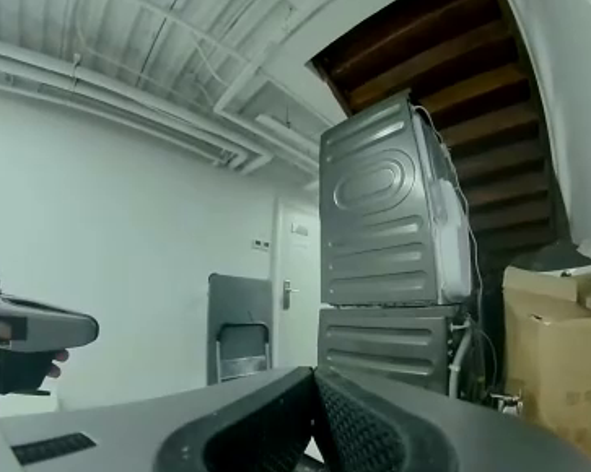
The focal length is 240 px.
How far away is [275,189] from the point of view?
115.51 inches

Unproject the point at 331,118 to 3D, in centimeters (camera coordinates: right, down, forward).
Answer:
(28.6, -97.9, 192.8)

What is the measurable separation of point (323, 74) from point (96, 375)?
2685 millimetres

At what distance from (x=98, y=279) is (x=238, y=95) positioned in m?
1.741

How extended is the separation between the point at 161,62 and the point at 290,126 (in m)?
1.192

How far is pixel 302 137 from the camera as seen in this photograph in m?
2.141

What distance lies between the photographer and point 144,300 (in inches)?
69.29

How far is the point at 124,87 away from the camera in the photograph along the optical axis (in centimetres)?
147.2

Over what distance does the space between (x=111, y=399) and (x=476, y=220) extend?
3231mm

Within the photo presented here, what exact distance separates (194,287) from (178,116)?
1414mm

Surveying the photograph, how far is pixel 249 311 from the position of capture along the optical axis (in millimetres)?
2146

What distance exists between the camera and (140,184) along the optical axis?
1924 mm

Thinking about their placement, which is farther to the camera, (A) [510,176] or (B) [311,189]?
(B) [311,189]

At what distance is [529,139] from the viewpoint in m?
1.227

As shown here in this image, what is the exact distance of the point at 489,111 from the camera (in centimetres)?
128.4

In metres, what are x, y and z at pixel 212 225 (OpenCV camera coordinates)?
(-0.791, -0.104, 2.307)

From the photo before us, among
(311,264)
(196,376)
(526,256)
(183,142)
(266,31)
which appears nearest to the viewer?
(526,256)

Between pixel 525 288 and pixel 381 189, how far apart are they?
1.973 feet

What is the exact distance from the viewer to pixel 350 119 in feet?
3.469

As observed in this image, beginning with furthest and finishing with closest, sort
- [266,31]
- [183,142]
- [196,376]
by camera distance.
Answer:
[183,142], [196,376], [266,31]

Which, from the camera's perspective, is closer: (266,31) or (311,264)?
(266,31)

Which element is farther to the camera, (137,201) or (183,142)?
(183,142)

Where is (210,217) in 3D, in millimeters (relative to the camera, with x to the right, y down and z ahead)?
(-809, -182, 2311)
